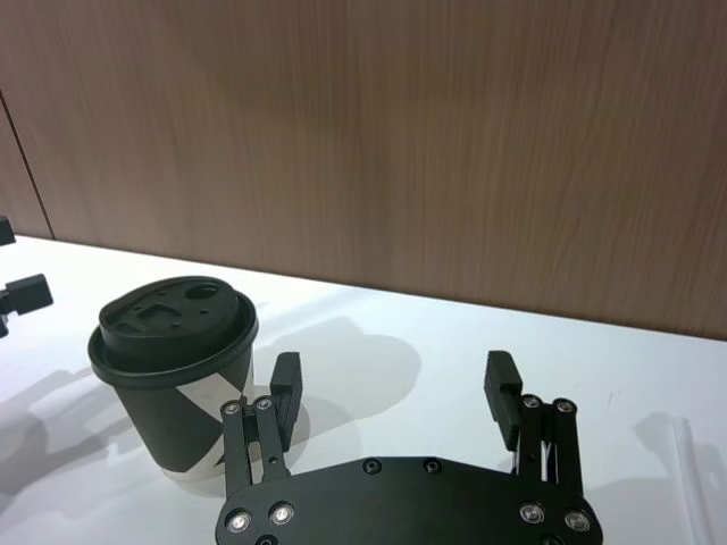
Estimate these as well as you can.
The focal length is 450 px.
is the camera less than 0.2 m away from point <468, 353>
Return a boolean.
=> false
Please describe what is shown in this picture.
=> A black robotic gripper is positioned over a white surface with a lidded disposable cup on the left, a thin pale stick-like object on the right, and a wood-grain panel behind.
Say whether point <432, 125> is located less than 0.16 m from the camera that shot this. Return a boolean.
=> false
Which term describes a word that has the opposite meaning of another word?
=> Such a word is called an antonym.
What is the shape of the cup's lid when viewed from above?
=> Round, with a raised top
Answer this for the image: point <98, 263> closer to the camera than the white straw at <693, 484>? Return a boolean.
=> false
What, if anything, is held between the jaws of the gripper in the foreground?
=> The gripper's jaws are open and hold nothing between them.
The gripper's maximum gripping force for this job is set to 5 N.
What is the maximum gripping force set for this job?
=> The maximum gripping force is set to 5 N.
